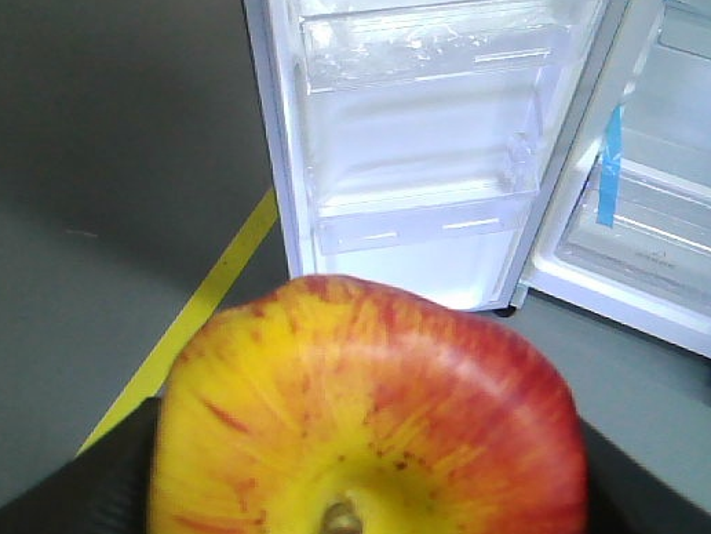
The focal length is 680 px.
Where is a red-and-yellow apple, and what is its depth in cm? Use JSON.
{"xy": [368, 454], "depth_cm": 9.8}
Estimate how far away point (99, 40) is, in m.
1.775
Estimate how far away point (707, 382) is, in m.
1.225
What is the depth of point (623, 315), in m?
1.243
